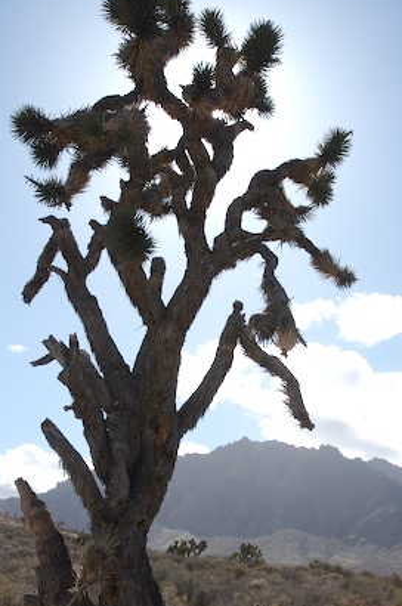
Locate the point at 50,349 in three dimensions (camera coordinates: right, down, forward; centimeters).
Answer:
(-160, 50, 754)

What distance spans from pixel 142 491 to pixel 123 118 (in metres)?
4.08

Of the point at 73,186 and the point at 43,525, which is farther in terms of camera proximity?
the point at 73,186

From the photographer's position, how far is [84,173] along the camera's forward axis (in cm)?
854

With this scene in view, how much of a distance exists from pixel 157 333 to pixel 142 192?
1957mm

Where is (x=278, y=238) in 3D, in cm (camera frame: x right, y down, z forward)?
(92, -75, 834)

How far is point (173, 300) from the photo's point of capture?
7.53 metres

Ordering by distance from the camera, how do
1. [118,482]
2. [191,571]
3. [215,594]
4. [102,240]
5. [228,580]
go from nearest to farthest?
1. [118,482]
2. [102,240]
3. [215,594]
4. [228,580]
5. [191,571]

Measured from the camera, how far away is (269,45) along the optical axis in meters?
8.80

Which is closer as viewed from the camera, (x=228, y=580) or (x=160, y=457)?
(x=160, y=457)

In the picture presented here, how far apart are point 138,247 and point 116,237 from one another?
252mm

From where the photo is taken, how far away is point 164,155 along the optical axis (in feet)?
27.9

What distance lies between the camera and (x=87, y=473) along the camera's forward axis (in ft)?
22.4

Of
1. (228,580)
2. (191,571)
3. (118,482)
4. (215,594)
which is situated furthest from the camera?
(191,571)

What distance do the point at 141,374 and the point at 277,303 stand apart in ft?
5.34

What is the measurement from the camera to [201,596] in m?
12.3

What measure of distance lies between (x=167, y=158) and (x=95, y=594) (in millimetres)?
4960

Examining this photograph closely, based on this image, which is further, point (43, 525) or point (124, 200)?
point (124, 200)

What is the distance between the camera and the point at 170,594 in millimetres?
13410

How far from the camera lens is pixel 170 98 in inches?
328

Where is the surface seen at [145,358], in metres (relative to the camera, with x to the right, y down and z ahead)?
(-0.59, 0.60, 7.51)

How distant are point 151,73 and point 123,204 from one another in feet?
4.96

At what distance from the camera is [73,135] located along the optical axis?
8487 millimetres
